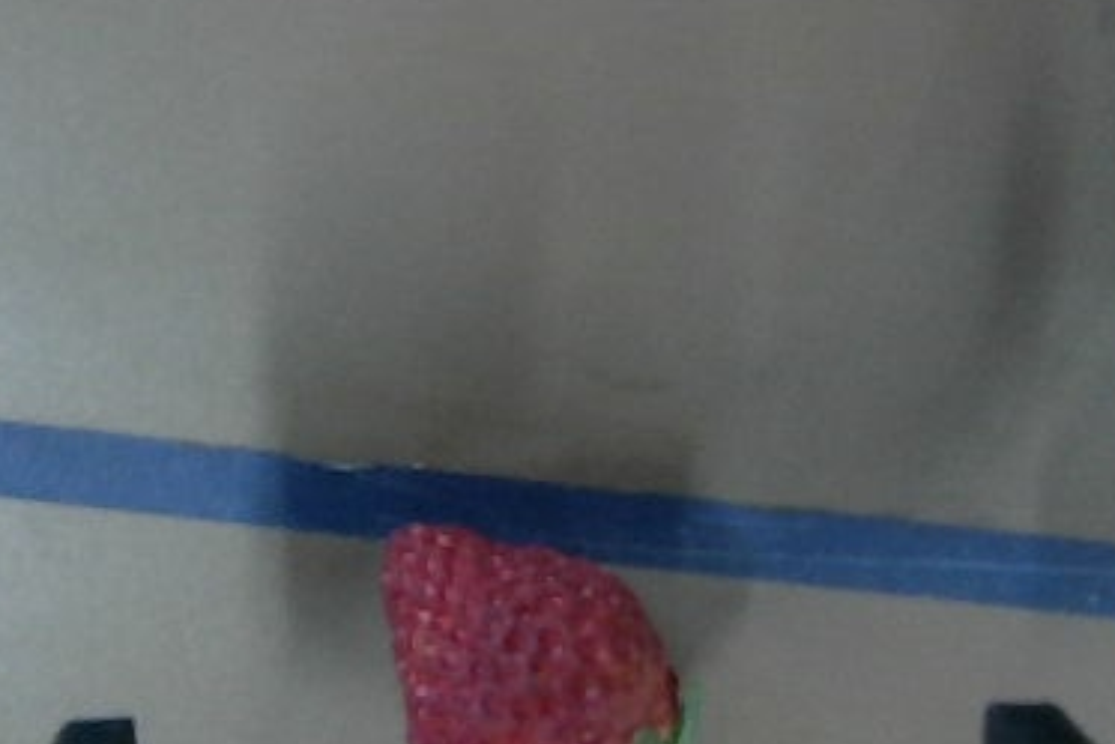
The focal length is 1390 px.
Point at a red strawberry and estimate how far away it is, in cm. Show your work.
Pixel: (533, 661)
Edge pixels: (408, 702), (664, 657)
Apparent size = sqrt((664 - 408)^2 + (702 - 657)^2) = 260 px
Real size: about 2.9 cm
Depth = focal length * real size / apparent size = 1390 * 2.9 / 260 = 15.5 cm
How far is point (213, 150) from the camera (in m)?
0.161
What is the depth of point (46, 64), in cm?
15.8
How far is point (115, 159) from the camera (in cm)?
16.1
